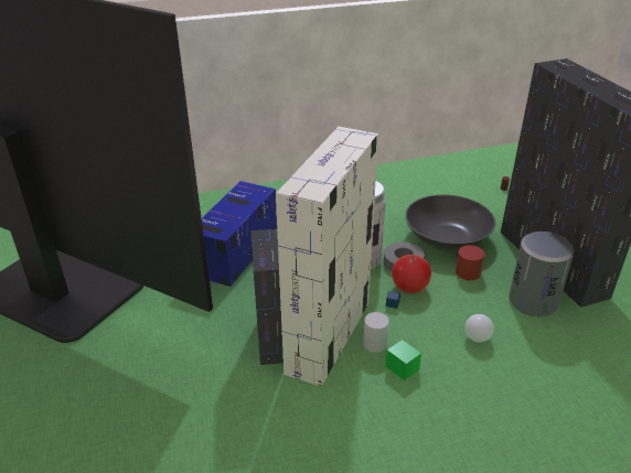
Compared with the box near <325, 250>, the ball near <479, 328> is farther from the lens by 6.2 inches.
The depth of the can near <541, 273> is 36.2 inches.
The distance separating the box near <325, 250> and the can near <541, 273> is roughly 14.1 inches.
The actual distance between the point at <273, 204> and the cylinder near <470, 262> is close to 13.4 inches.
